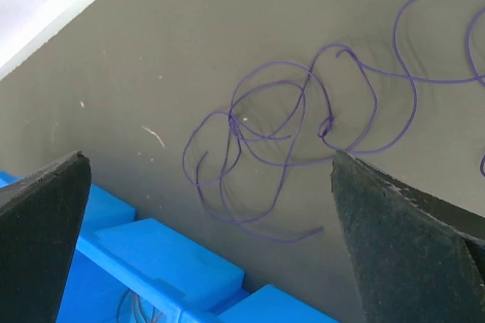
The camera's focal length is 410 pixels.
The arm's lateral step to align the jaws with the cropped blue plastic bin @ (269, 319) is 0.04 m right.
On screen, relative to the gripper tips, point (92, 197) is lower.
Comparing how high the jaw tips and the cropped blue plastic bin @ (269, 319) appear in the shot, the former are higher.
